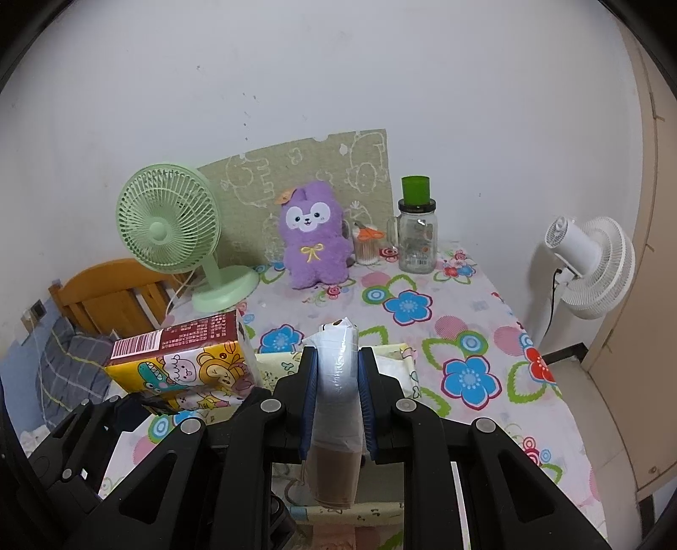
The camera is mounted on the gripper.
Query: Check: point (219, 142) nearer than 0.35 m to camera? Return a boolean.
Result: False
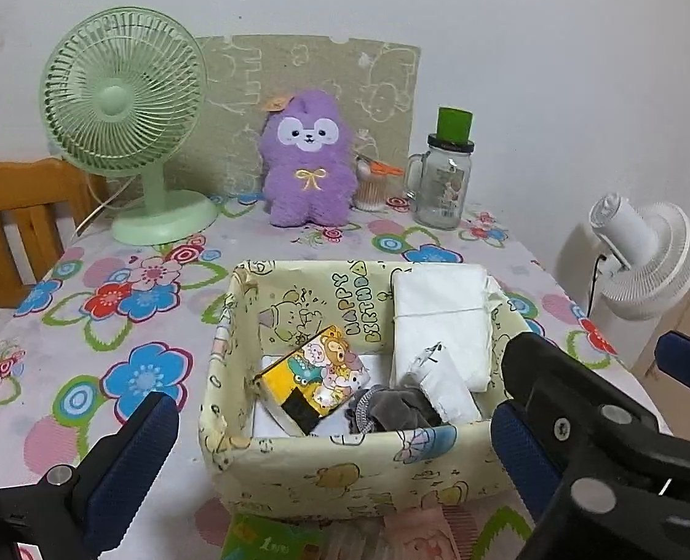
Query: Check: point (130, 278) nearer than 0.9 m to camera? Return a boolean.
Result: True
